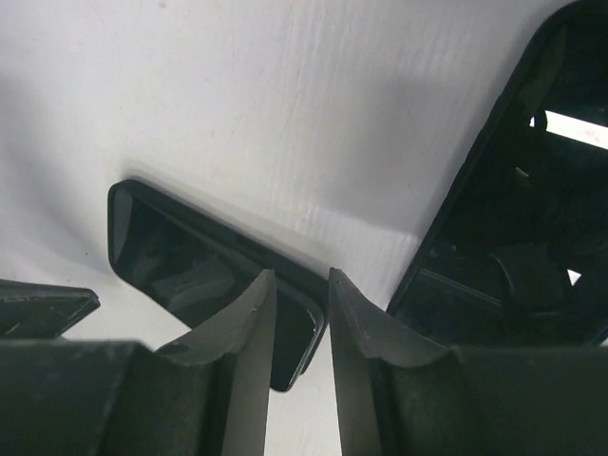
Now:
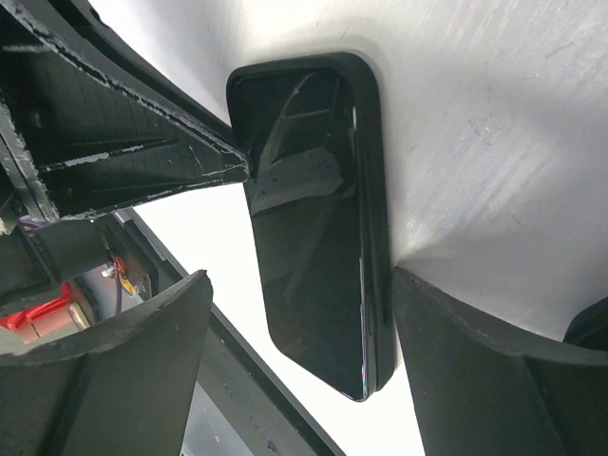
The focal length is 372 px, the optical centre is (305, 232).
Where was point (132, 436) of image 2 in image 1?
on the gripper
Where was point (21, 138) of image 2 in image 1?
out of view
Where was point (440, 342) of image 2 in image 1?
on the gripper
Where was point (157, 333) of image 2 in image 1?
on the gripper
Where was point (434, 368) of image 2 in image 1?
on the gripper
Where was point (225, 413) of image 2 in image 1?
out of view
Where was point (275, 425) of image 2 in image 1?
out of view
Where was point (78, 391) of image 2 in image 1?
on the gripper
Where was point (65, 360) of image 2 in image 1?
on the gripper
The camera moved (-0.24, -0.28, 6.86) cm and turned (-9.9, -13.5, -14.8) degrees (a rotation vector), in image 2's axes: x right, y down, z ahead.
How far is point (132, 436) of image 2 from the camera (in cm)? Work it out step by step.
Match in image 1: it moves with the camera, so can't triangulate
Depth ≈ 8.2 cm
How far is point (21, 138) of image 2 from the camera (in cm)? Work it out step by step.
Match in image 1: out of view, so can't triangulate
Depth ≈ 12.2 cm
